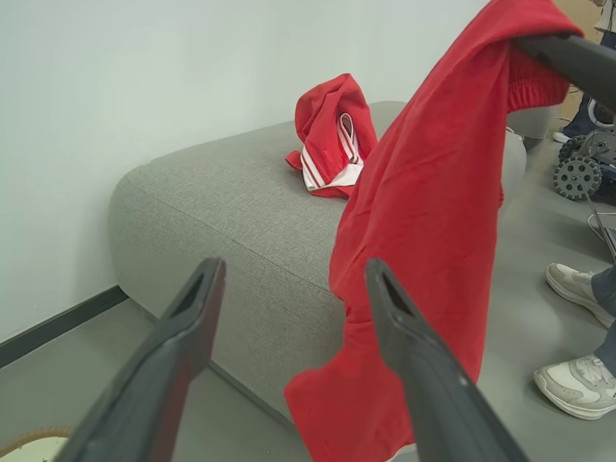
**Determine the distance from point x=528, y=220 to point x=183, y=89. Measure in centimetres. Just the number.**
136.2

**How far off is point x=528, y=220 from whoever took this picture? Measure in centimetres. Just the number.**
143.7

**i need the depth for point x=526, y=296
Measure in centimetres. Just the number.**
100.7

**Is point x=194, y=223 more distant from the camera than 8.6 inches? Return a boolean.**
true

